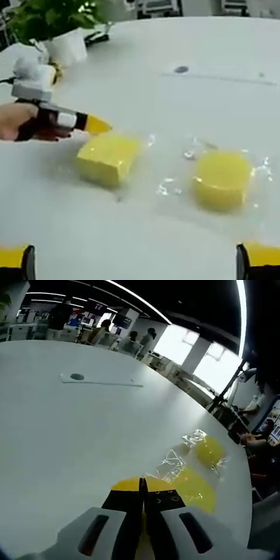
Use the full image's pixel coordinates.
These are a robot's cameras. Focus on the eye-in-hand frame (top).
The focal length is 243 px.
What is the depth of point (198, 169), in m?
0.314
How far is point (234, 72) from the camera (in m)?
0.551
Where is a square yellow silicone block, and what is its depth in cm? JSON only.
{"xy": [108, 156], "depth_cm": 37.0}
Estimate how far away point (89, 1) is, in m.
0.744
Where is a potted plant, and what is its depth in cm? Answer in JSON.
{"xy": [59, 14], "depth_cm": 68.0}
